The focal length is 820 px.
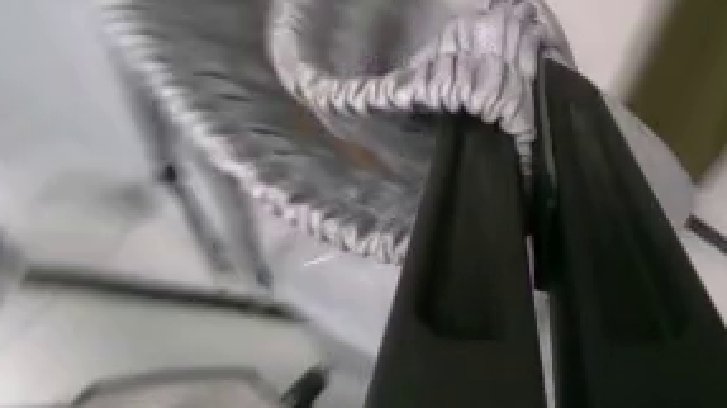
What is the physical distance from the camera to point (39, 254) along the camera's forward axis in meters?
1.160

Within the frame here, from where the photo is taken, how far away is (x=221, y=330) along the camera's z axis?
110.5 cm

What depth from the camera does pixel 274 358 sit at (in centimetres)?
108.7

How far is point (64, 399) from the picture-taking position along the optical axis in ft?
3.564

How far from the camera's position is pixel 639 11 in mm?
1220

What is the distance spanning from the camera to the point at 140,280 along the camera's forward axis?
44.85 inches
